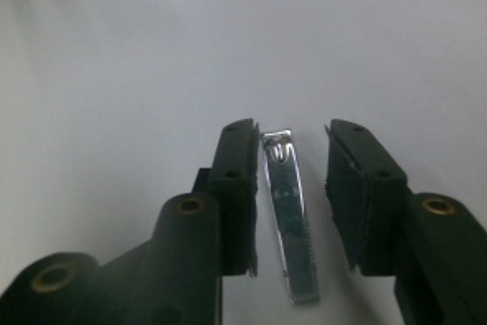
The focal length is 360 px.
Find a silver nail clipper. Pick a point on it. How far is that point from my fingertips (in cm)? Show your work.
Where the fingertips would meet: pixel (288, 147), depth ≈ 11.2 cm
Silver nail clipper: pixel (289, 208), depth ≈ 10.0 cm
Forward = object depth - fingertip depth = 10.0 - 11.2 = -1.2 cm
Right of the fingertips ≈ -0.1 cm
Down from the fingertips ≈ 1.6 cm
Distance = √(forward² + right² + down²) = √((-1.2)² + (-0.1)² + 1.6²) = 2.0 cm
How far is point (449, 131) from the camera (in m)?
0.128
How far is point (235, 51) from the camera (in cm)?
16.3
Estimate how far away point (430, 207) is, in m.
0.067
